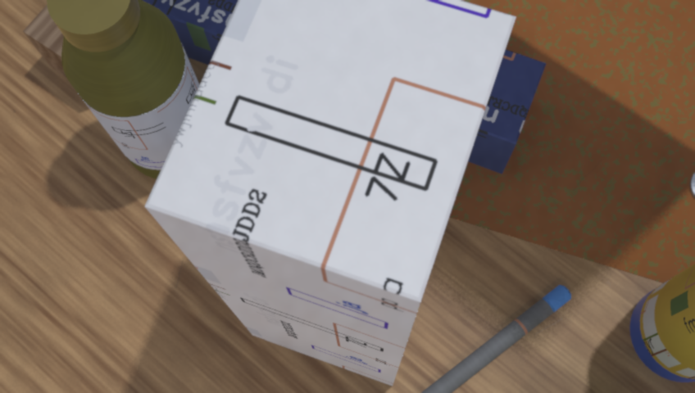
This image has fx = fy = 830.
Query: Which is closest to the camera between the box at (330, 165) and the bottle at (128, 73)?
Result: The box
Query: How long would a straight line from the box at (330, 165) to the bottle at (128, 73) be?
Result: About 14.8 centimetres
Query: Work out how far the spot at (183, 89) is from the camera's viewpoint.
Result: About 34.7 centimetres
Query: Straight-line distance, the spot at (579, 223) to the spot at (413, 195)?
Result: About 22.7 centimetres
